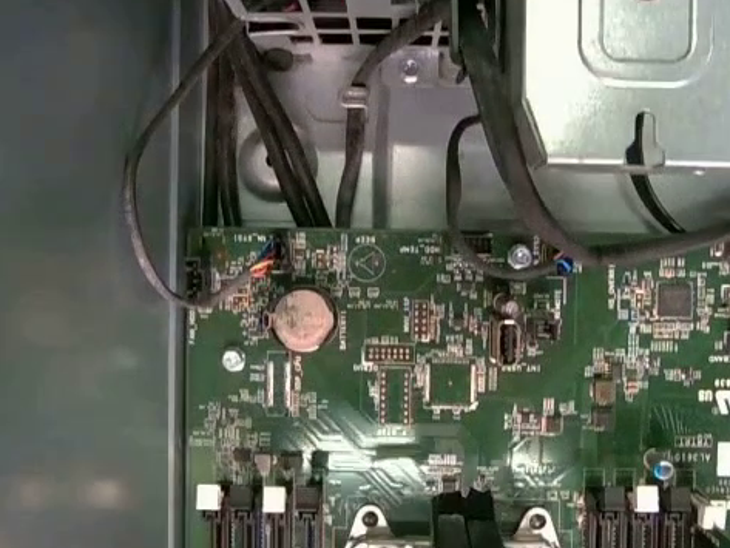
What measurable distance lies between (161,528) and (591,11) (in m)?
0.186

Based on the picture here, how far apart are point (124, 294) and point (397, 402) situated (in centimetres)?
9.2

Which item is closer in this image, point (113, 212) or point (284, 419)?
point (113, 212)

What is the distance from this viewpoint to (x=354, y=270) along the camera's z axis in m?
0.203

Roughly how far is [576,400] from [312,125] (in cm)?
13.2

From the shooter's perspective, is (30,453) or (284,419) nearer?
(30,453)

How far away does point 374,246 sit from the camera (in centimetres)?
20.2

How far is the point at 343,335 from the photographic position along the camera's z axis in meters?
0.203

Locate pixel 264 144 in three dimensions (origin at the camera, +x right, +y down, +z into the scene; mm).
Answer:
(-35, -45, 213)

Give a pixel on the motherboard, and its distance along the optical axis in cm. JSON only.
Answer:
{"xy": [452, 385], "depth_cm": 20.2}

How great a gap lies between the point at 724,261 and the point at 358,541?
152 millimetres

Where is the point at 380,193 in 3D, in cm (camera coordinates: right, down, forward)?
(0.6, -2.8, 21.7)

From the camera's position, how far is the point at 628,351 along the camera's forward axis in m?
0.199

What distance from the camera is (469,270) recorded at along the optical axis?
201 mm

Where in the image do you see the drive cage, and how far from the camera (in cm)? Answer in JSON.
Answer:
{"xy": [639, 31], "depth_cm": 11.8}

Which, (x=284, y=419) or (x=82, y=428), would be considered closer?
(x=82, y=428)

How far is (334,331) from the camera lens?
202mm

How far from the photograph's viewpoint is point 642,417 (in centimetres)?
19.9

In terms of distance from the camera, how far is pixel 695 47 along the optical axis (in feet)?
0.386

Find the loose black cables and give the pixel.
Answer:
(281, 122)
